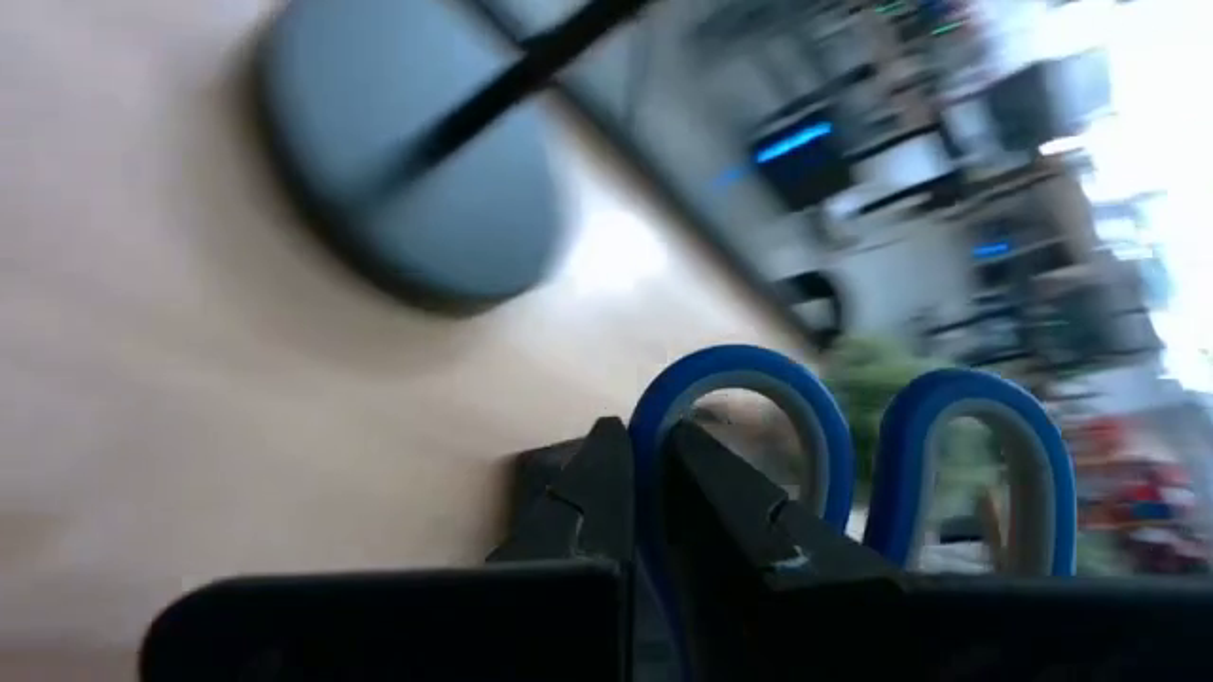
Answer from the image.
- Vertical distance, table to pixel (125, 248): 0 centimetres
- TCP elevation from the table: 15 centimetres
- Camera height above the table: 21 centimetres
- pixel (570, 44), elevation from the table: 10 centimetres
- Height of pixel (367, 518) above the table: 0 centimetres
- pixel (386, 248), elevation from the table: 3 centimetres
